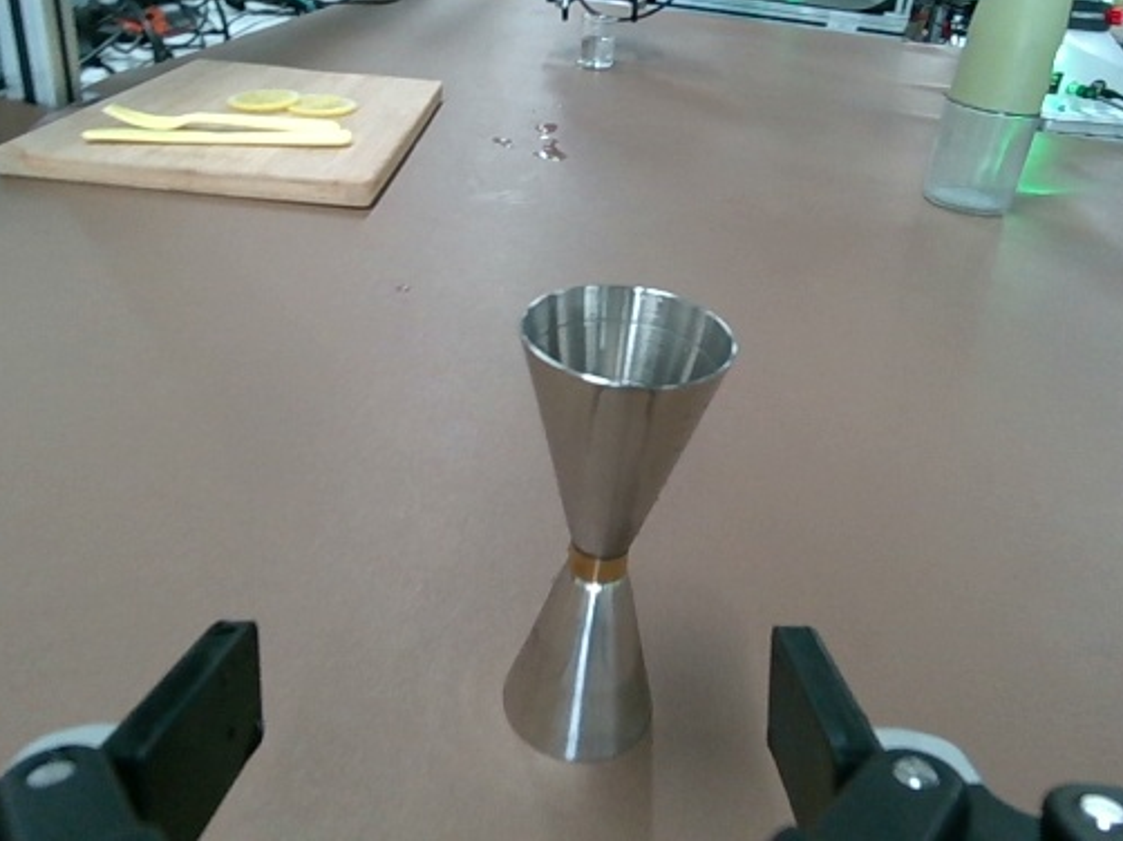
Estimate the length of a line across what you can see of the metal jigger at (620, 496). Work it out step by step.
Actual size ≈ 12.2 cm
Edge pixels: (608, 756), (631, 287)
Size in the image = √((631 - 608)² + (756 - 287)²) = 470 px
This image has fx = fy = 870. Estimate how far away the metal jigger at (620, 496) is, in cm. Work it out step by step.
Depth = focal length × actual size / size in the image = 870 × 12.2 / 470 = 22.6 cm
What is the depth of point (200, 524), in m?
0.28
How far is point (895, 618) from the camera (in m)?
0.28
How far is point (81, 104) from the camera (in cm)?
68.5
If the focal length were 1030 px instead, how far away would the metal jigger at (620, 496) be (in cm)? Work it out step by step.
Depth = focal length × actual size / size in the image = 1030 × 12.2 / 470 = 26.7 cm
